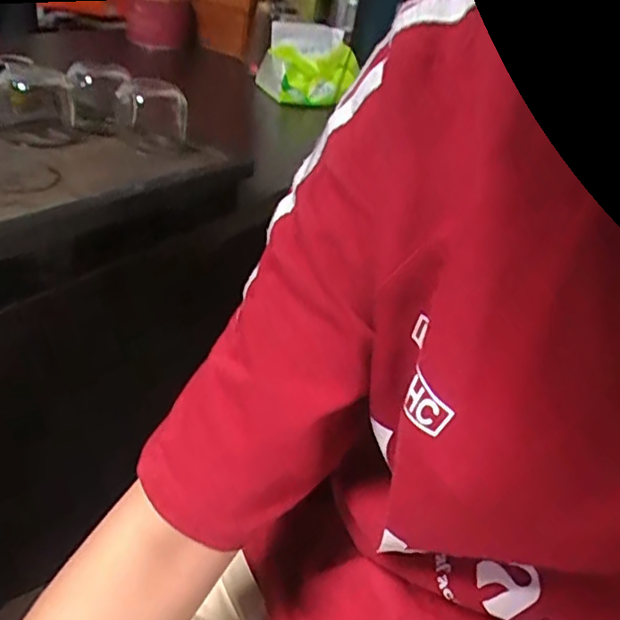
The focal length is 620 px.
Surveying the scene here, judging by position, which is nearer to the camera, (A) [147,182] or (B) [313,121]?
(A) [147,182]

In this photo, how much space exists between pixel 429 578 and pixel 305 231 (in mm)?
189

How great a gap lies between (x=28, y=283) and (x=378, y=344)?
0.780ft

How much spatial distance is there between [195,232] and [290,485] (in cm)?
26.8

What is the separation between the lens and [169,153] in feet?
1.70

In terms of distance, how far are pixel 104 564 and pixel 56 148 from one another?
13.43 inches

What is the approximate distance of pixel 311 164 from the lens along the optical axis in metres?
0.28

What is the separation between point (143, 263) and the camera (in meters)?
0.47

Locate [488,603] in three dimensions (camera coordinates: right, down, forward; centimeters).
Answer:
(8.1, 13.3, 28.2)

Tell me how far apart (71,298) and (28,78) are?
0.22 metres

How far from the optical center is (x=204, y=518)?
0.29 metres

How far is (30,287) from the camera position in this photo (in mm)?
389

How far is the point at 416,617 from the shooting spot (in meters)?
0.35

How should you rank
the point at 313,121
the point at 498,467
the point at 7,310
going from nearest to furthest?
the point at 498,467
the point at 7,310
the point at 313,121

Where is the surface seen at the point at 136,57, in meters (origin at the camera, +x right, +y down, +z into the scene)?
(-0.258, -0.375, 0.925)

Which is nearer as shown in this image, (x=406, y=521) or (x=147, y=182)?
(x=406, y=521)

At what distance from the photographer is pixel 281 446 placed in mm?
279

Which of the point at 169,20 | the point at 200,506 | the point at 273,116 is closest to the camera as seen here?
the point at 200,506

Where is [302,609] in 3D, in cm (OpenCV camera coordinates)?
(-0.5, 19.3, 40.0)

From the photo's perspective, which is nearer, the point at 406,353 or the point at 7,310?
the point at 406,353

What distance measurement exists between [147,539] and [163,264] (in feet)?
0.78

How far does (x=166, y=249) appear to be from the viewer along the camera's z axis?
48.7cm

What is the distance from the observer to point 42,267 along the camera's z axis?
0.39m
